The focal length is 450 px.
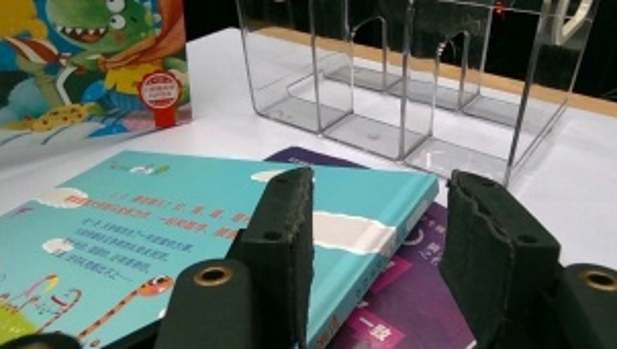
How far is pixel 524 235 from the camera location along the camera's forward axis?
7.4cm

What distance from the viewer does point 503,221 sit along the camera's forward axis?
0.261 ft

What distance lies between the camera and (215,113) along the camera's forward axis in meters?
0.43

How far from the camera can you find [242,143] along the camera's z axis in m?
0.38

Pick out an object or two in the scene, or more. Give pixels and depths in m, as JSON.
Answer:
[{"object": "purple book", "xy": [393, 341], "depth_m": 0.157}]

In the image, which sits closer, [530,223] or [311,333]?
[530,223]

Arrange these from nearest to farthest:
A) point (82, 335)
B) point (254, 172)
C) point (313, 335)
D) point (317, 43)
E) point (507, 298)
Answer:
point (507, 298), point (313, 335), point (82, 335), point (254, 172), point (317, 43)

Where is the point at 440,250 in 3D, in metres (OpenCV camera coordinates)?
(0.059, 0.034, 0.192)

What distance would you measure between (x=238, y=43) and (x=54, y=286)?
44.7cm

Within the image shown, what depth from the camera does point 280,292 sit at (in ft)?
0.24

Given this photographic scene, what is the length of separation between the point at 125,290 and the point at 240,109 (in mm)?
267

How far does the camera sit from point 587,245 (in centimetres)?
24.5

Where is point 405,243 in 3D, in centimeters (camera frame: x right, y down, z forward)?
(4.4, 3.1, 19.7)

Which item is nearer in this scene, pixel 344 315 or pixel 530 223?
pixel 530 223

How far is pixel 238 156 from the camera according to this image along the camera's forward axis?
0.36 m

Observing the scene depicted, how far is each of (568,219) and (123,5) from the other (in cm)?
35.4

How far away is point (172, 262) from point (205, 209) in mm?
43

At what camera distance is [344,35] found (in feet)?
1.15
